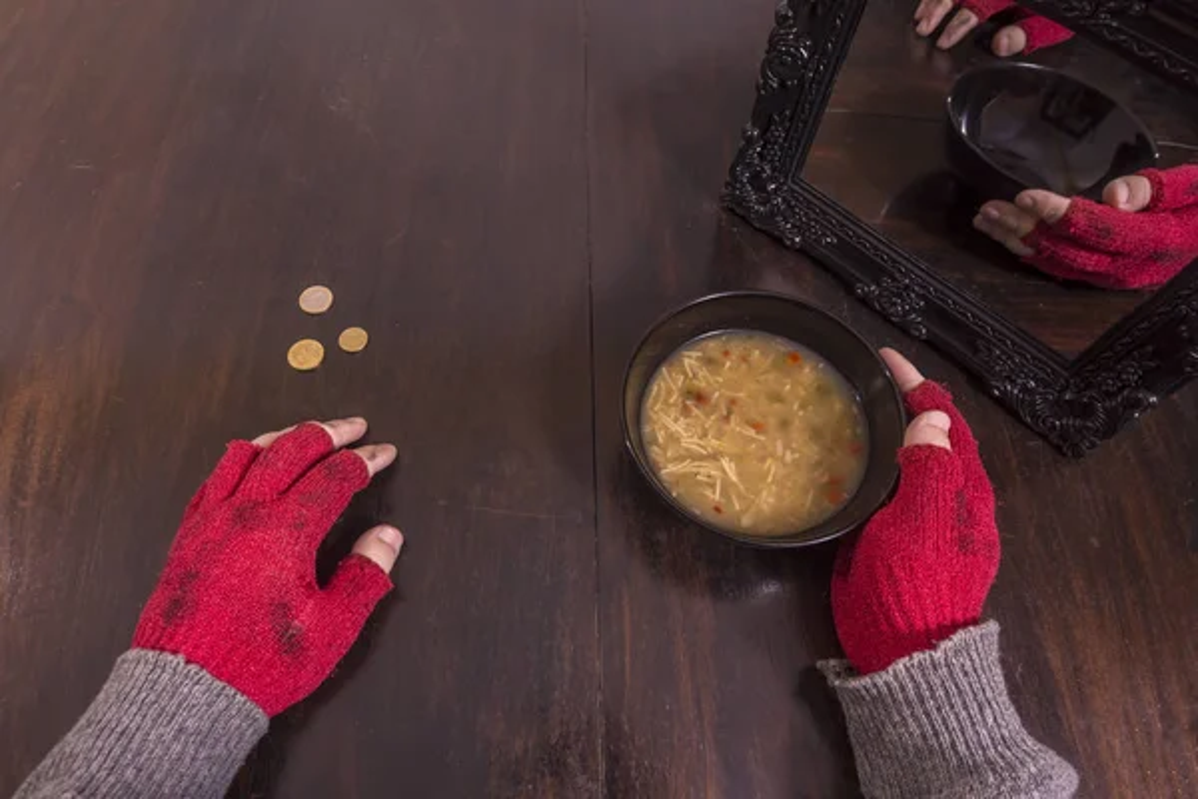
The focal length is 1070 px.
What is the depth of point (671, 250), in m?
0.72
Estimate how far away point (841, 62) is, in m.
0.62
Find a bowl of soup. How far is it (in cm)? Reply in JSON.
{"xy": [763, 418], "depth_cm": 63.2}
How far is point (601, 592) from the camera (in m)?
0.60
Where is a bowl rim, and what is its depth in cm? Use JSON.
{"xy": [685, 510], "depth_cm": 56.3}
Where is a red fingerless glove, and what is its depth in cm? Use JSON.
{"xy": [264, 572], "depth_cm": 56.2}
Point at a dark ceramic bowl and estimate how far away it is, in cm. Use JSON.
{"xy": [811, 338], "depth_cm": 63.4}
